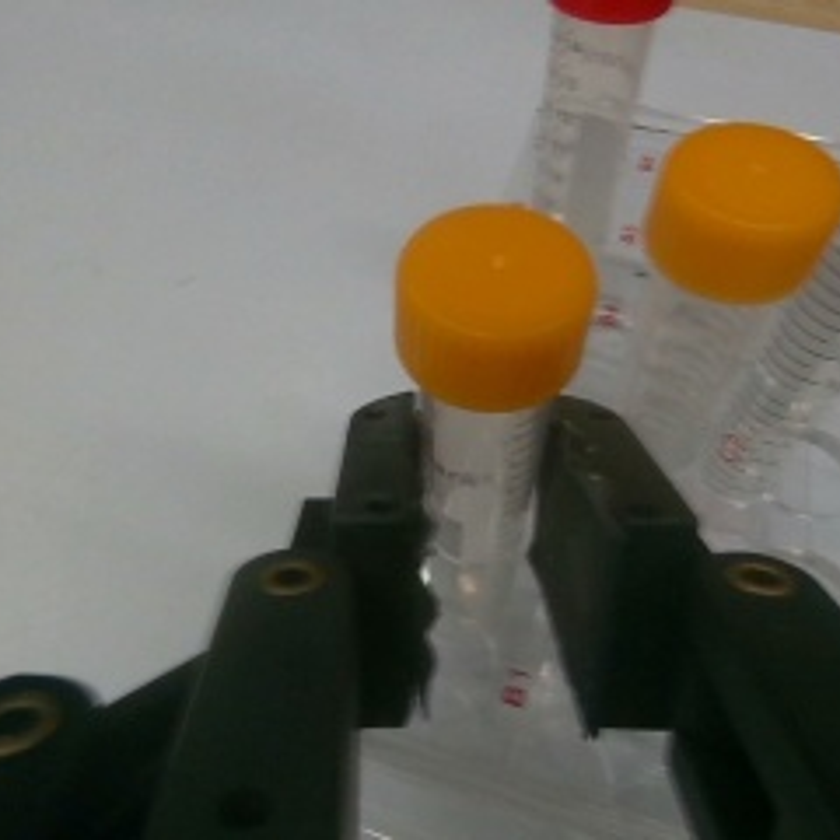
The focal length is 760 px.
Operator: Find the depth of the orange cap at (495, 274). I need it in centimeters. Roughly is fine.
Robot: 6 cm
